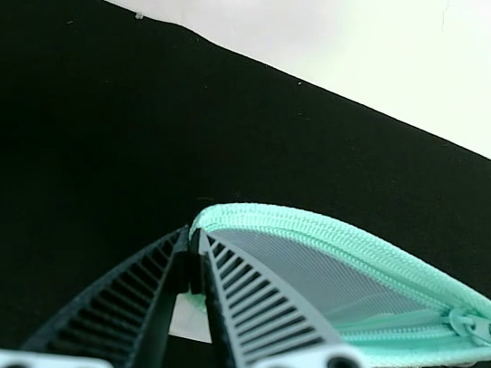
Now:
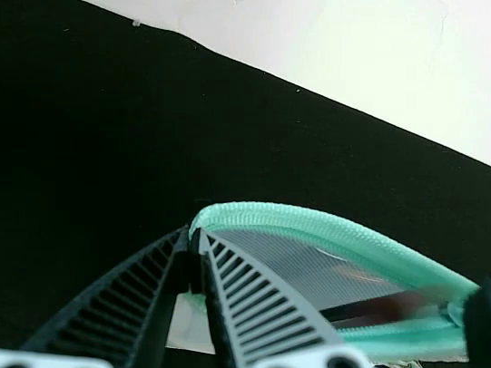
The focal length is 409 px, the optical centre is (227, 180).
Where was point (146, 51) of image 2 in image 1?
[149, 43]
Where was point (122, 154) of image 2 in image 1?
[124, 145]
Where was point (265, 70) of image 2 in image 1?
[266, 63]
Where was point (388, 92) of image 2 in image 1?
[389, 85]
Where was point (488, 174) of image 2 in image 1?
[488, 167]
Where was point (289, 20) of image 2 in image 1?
[291, 14]
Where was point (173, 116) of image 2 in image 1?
[176, 107]
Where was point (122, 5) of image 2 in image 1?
out of view
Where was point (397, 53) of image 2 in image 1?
[398, 48]
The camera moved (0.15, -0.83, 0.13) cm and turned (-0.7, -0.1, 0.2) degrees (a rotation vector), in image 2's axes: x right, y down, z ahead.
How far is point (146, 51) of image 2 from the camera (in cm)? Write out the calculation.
Match in image 1: (149, 43)
Lens distortion: small
Corrected for the turn = (149, 43) rotated by (0.7, 0.1, -0.2) degrees = (149, 38)
Shift in y = 38 - 51 = -13 px
Pixels from centre = 38 - 180 = -142 px
Depth = (focal length * move down - pixels from centre * move ahead) / shift = (409 * (-0.83) - (-142) * 0.13) / (-13) = (-339.47 - (-18.46)) / (-13) = -321.01 / (-13) = 24.7 cm
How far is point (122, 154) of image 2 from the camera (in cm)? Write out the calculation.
Match in image 1: (124, 145)
Lens distortion: small
Corrected for the turn = (124, 145) rotated by (0.7, 0.1, -0.2) degrees = (125, 140)
Shift in y = 140 - 154 = -14 px
Pixels from centre = 140 - 180 = -40 px
Depth = (focal length * move down - pixels from centre * move ahead) / shift = (409 * (-0.83) - (-40) * 0.13) / (-14) = (-339.47 - (-5.2)) / (-14) = -334.27 / (-14) = 23.9 cm
